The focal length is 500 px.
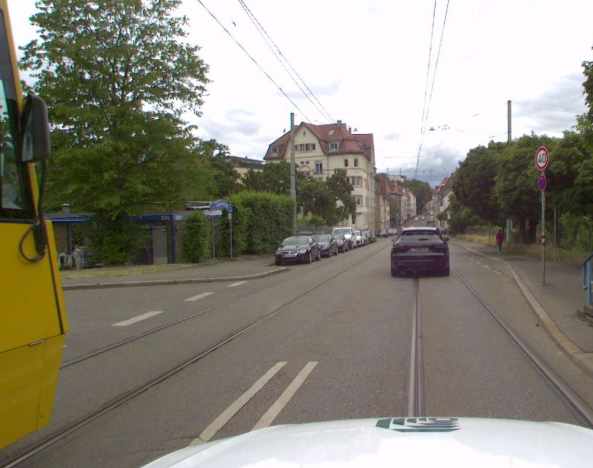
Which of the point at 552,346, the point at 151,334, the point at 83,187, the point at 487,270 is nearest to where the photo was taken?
the point at 552,346

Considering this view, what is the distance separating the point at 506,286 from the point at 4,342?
12077mm

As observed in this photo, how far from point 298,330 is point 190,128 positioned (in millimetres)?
15270

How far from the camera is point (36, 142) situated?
342 cm

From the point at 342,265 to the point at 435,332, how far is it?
1542cm

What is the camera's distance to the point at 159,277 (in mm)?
17911

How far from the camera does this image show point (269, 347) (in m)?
7.12

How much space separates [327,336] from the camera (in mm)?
7566

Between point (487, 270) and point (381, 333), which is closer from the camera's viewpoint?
point (381, 333)

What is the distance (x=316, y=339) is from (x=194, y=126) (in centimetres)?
1598

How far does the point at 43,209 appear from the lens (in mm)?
3561

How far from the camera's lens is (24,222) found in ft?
11.2

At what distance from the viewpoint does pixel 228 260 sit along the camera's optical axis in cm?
2719

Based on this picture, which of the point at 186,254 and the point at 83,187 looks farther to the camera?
the point at 186,254

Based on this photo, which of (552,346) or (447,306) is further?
(447,306)

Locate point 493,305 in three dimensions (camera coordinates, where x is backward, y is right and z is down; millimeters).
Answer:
(-9863, 4144, 1488)

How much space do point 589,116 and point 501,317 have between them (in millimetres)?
4844

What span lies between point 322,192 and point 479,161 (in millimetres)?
31785

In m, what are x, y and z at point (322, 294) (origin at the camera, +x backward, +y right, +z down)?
(-12.86, 0.79, 1.49)

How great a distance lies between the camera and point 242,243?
28429mm

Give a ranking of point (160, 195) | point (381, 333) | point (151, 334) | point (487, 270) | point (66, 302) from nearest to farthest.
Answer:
point (66, 302) → point (381, 333) → point (151, 334) → point (487, 270) → point (160, 195)

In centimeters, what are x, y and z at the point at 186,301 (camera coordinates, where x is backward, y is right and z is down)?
(-1242, -231, 152)

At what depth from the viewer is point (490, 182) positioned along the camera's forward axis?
28.4 meters
